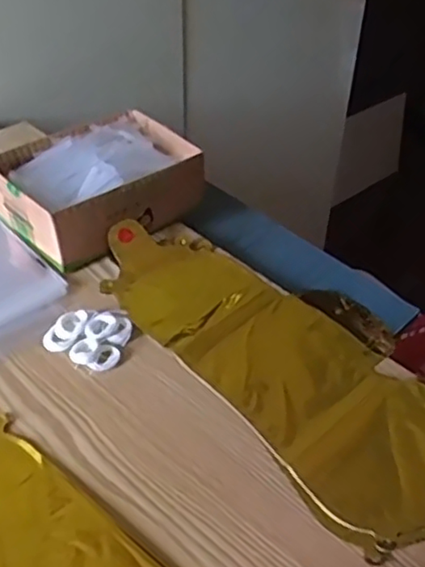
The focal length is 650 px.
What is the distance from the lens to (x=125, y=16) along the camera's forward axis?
0.991 meters

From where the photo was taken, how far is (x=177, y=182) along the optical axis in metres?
0.709

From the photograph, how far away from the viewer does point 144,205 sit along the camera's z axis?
67.9 cm

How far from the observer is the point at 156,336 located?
0.602m

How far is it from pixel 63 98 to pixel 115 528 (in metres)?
0.683

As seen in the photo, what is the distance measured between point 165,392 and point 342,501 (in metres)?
0.173

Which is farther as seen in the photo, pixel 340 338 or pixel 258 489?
pixel 340 338

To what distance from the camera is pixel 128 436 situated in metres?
0.521

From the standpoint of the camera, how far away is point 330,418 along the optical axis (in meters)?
0.521

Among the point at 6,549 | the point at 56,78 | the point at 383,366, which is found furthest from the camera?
the point at 56,78

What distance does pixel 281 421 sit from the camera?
1.729 feet

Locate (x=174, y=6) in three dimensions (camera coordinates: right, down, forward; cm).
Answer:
(-5.5, -43.0, 103.5)

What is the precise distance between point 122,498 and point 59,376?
0.131 metres

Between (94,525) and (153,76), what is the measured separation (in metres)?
0.779

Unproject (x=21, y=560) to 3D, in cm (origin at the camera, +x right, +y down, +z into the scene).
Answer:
(-12.4, 18.4, 44.3)

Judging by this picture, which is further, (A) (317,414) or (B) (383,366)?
(B) (383,366)

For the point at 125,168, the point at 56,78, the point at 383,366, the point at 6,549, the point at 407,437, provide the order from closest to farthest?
the point at 6,549
the point at 407,437
the point at 383,366
the point at 125,168
the point at 56,78

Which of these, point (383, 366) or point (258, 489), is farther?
point (383, 366)

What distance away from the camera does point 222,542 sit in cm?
45.5

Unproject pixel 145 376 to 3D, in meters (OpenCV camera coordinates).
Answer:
(-0.056, 0.080, 0.566)

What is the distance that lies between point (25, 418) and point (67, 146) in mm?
303

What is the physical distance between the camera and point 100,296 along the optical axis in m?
0.638

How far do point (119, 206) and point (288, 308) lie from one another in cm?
19.4
